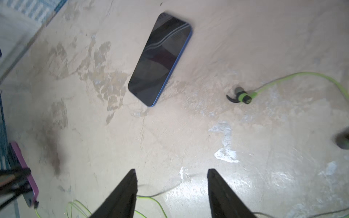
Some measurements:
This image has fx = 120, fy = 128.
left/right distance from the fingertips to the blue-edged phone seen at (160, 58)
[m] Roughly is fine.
0.02 m to the left.

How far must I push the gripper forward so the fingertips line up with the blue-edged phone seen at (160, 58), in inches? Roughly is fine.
The blue-edged phone seen at (160, 58): 7 in.

